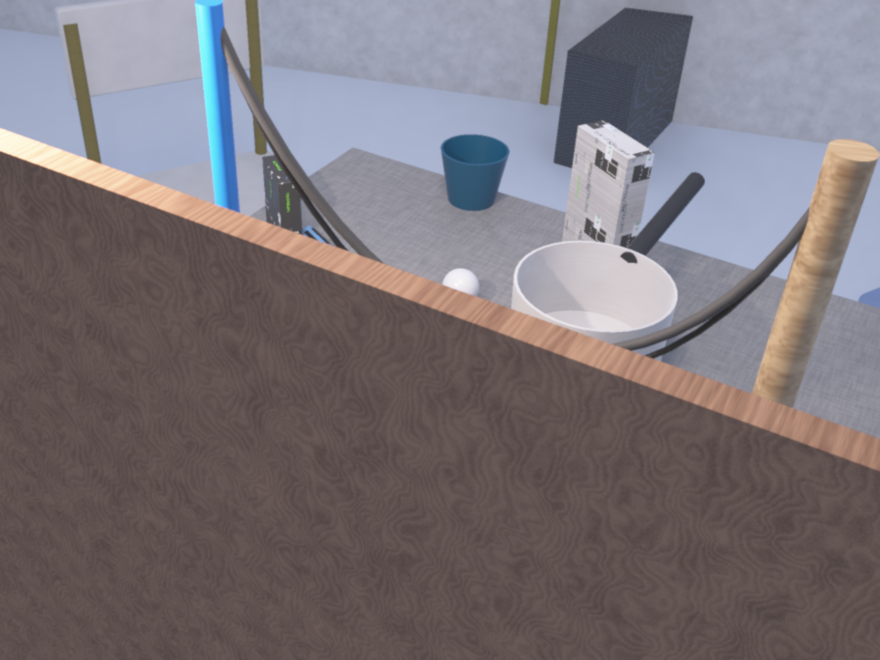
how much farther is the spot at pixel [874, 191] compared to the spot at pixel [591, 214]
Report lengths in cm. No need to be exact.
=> 212 cm
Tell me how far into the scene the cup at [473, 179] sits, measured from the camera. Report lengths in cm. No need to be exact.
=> 129 cm
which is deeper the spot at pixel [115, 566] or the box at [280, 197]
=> the box at [280, 197]
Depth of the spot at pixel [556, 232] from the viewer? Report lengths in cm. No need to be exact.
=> 130 cm
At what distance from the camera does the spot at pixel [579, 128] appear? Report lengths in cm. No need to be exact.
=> 117 cm
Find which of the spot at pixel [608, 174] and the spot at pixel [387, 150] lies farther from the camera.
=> the spot at pixel [387, 150]
